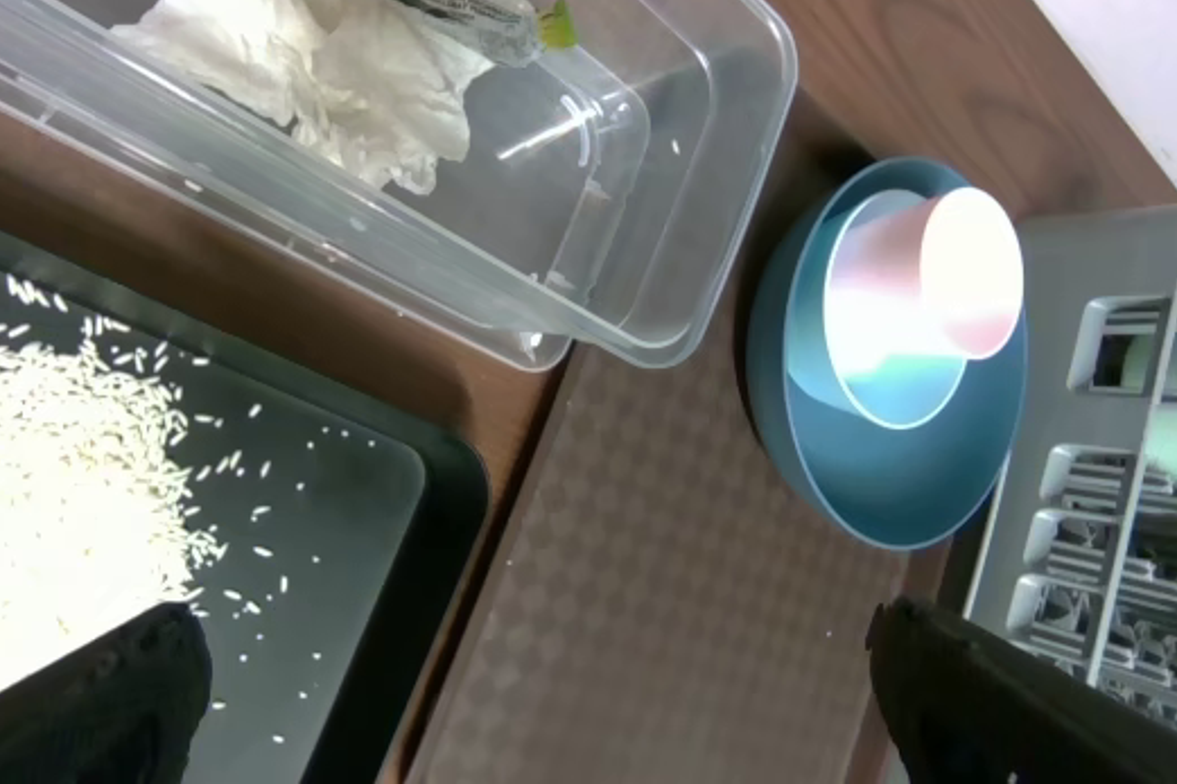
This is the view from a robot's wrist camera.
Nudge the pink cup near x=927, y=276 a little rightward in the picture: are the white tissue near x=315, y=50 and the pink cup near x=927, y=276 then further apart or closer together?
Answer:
Further apart
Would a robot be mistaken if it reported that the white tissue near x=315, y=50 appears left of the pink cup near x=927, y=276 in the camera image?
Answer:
No
